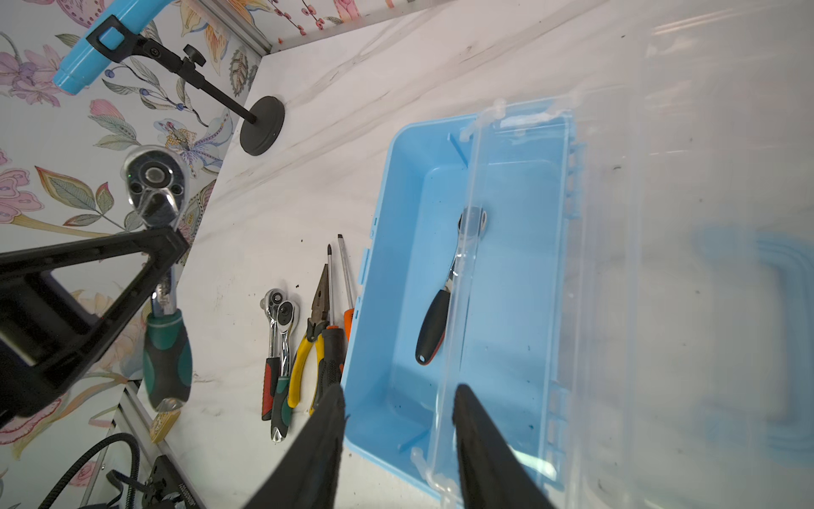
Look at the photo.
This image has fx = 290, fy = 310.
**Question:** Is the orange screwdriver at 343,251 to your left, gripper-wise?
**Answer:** Yes

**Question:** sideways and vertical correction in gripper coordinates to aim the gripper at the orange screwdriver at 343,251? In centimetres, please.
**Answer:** Left: 6.4 cm, then down: 9.0 cm

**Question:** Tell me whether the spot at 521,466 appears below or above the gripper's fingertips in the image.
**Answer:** Below

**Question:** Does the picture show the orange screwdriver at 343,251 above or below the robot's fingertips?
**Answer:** Above

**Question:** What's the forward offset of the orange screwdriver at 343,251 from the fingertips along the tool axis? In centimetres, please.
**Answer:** 26.2 cm

